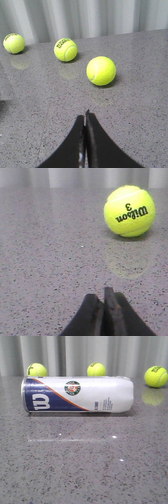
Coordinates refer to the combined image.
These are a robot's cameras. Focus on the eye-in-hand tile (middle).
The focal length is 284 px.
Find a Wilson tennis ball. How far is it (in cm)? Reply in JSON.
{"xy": [129, 210], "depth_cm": 35.2}
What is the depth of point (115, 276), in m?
0.296
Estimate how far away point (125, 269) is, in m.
0.308
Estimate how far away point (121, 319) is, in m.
0.094
